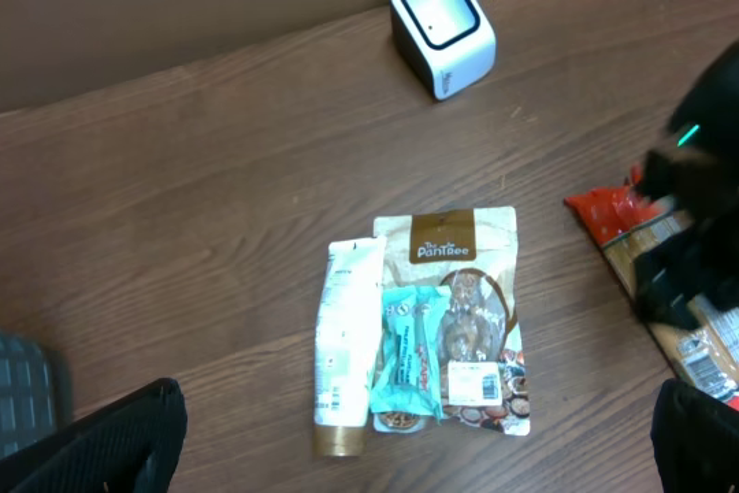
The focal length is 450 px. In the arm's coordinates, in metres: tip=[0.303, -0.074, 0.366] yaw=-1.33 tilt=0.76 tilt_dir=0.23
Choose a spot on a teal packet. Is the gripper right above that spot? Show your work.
Teal packet: at (405, 392)
Where the gripper would land: (404, 392)
Error right in the image ≈ 0.001 m
Error up in the image ≈ 0.000 m
Image right, in the arm's axes = (cos(yaw), sin(yaw)) = (cos(-1.33), sin(-1.33)) = (0.238, -0.971)
Image up, in the arm's axes = (-sin(yaw), cos(yaw)) = (0.971, 0.238)
Move = error right · image right + error up · image up = 0.001 · (0.238, -0.971) + 0.000 · (0.971, 0.238) = (0.000, -0.001) m
Target = tip + move = (0.303, -0.074) + (0.000, -0.001) = (0.303, -0.075) m
Distance to move = √(0.000² + (-0.001)²) = 0.001 m
Lined up (within 0.02 m)? 0.001 < 0.02, so yes
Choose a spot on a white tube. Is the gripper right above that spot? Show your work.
White tube: at (348, 321)
Where the gripper would land: (404, 392)
Error right in the image ≈ -0.058 m
Error up in the image ≈ 0.068 m
Image right, in the arm's axes = (cos(yaw), sin(yaw)) = (cos(-1.33), sin(-1.33)) = (0.238, -0.971)
Image up, in the arm's axes = (-sin(yaw), cos(yaw)) = (0.971, 0.238)
Move = error right · image right + error up · image up = -0.058 · (0.238, -0.971) + 0.068 · (0.971, 0.238) = (0.052, 0.073) m
Target = tip + move = (0.303, -0.074) + (0.052, 0.073) = (0.355, -0.001) m
Distance to move = √(0.052² + 0.073²) = 0.090 m
Lined up (within 0.02 m)? 0.090 ≥ 0.02, so no
